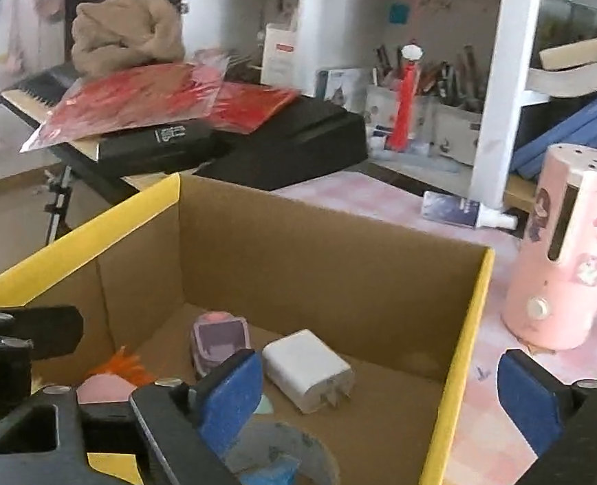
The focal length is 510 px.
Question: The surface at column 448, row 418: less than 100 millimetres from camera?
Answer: no

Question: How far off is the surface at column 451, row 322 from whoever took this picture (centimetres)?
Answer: I'd estimate 32.5 centimetres.

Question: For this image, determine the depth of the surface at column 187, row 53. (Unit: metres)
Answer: The surface at column 187, row 53 sits about 1.119 metres away.

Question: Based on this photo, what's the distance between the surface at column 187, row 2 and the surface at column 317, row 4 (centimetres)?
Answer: My estimate is 38.8 centimetres.

